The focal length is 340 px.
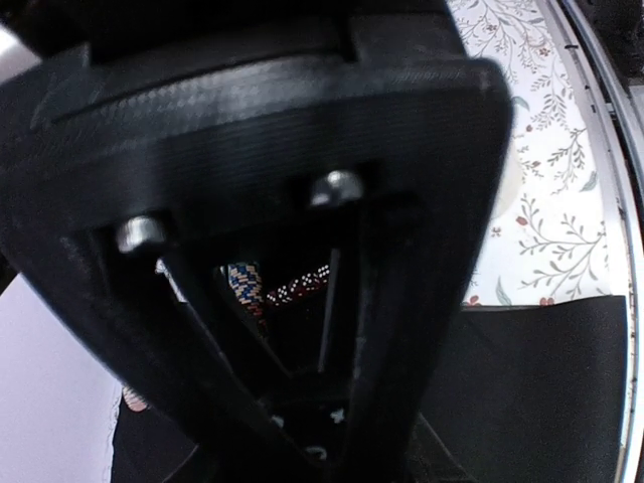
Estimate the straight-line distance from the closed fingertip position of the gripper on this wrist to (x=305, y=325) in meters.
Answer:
0.251

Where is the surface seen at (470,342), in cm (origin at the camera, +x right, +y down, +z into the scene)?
(12.2, 8.5, 24.9)

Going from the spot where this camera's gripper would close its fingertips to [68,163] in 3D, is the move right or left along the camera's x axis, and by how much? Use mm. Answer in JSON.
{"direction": "left", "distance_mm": 26}

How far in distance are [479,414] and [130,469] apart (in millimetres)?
540

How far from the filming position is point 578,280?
216 millimetres

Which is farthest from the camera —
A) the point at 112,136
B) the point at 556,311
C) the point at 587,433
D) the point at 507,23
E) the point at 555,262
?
the point at 507,23

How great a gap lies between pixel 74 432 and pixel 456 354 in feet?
2.104

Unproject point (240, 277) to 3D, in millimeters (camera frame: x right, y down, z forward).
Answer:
(-86, 44, 371)

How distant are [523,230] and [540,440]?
0.559 ft

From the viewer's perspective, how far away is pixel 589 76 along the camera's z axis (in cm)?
26.7

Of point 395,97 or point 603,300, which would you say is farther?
point 603,300

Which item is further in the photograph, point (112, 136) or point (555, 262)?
point (555, 262)

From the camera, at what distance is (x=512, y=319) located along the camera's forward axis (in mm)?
235

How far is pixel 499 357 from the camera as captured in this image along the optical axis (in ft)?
0.753

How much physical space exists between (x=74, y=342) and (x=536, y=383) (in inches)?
26.02

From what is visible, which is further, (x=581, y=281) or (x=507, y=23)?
(x=507, y=23)

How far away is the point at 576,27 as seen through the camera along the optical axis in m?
0.299

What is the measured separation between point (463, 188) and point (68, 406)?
0.691 m

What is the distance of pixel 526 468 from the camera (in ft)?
0.577

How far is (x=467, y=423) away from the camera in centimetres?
22.2

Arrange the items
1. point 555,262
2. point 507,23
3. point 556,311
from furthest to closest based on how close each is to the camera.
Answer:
point 507,23 > point 555,262 > point 556,311

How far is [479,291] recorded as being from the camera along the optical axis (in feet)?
0.864

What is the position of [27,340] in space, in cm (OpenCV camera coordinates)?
(-48.6, 17.2, 41.1)

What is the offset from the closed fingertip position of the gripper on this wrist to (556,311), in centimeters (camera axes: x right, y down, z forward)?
(17.8, 0.4, 11.7)

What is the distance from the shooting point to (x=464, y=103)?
0.031m

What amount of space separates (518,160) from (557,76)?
0.124 metres

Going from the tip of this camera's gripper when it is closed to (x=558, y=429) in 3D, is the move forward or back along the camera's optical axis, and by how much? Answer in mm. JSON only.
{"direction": "forward", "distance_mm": 80}
